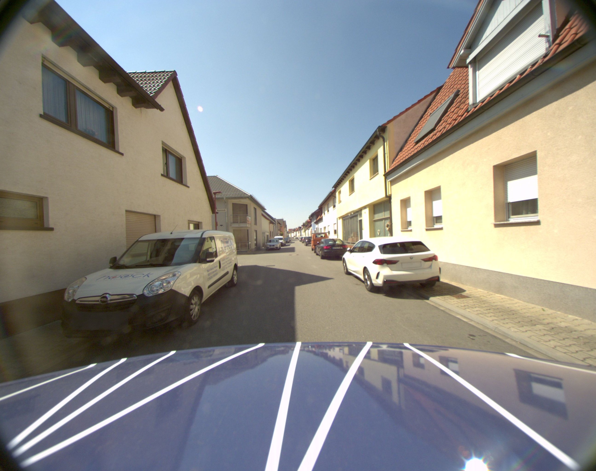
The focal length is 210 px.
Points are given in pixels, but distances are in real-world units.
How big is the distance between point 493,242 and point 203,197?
1181 cm

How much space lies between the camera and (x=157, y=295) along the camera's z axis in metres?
3.16

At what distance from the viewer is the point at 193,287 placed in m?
3.84

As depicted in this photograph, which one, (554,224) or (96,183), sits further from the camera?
(96,183)

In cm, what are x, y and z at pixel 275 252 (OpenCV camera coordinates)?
(-264, 161, 2325)

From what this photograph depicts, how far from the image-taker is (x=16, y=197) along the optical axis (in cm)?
370

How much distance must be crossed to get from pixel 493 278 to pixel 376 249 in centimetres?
254

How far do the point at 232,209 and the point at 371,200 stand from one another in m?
15.3

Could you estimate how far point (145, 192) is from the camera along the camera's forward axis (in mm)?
6911

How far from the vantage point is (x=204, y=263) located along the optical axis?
14.0ft

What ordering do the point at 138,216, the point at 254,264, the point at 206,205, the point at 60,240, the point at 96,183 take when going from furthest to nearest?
the point at 254,264 → the point at 206,205 → the point at 138,216 → the point at 96,183 → the point at 60,240

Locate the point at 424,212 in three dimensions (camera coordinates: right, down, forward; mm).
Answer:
(4272, -861, 7124)

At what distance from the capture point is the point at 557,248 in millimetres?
3505

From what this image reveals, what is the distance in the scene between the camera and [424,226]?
7.19 m

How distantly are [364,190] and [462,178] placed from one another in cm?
774

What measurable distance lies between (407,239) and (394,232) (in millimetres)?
1071

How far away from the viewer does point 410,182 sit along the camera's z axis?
7.93 m

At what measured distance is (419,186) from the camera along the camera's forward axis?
24.1 ft

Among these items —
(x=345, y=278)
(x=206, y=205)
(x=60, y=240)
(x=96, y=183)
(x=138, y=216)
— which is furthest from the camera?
(x=206, y=205)

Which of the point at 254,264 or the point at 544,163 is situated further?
the point at 254,264

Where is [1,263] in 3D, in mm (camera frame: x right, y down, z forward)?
(-4965, 421, 3488)

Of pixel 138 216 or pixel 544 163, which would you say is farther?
pixel 138 216

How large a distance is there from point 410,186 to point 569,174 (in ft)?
15.4
